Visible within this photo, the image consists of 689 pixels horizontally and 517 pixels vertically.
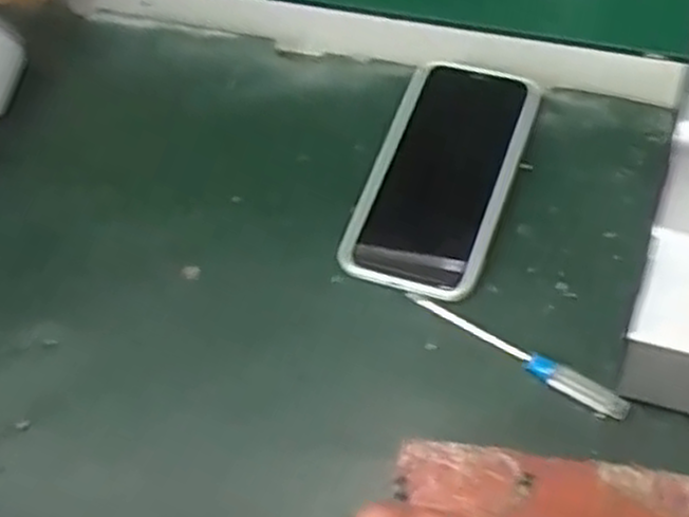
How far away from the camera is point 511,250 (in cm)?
45.1

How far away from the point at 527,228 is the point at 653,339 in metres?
0.137

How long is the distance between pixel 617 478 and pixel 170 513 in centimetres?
31.5

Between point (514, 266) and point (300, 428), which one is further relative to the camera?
point (300, 428)

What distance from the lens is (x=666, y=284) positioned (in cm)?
34.0

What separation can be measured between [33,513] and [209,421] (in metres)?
0.102

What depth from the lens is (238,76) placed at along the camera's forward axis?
528 mm

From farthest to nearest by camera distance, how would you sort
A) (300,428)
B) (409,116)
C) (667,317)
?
(300,428)
(409,116)
(667,317)

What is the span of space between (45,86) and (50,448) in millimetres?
223

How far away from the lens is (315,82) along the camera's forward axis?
0.526m

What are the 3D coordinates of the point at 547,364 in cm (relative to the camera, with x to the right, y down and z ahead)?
(10.2, 5.3, 41.0)

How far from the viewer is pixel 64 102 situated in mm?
551

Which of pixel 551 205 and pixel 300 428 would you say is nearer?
pixel 551 205

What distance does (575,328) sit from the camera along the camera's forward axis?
0.424 metres

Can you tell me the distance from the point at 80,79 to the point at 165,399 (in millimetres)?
203

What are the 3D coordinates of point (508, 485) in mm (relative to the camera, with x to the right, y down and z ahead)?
(71, 97, 355)

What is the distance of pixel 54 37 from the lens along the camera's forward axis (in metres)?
0.574

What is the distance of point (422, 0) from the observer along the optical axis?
1.089 m

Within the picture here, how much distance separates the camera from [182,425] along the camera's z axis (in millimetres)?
534

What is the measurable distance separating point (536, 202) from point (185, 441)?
0.259 meters

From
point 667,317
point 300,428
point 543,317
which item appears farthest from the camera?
point 300,428

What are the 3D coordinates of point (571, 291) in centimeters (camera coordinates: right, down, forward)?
(12.1, 1.8, 43.5)

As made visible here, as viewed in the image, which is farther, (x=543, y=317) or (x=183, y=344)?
(x=183, y=344)
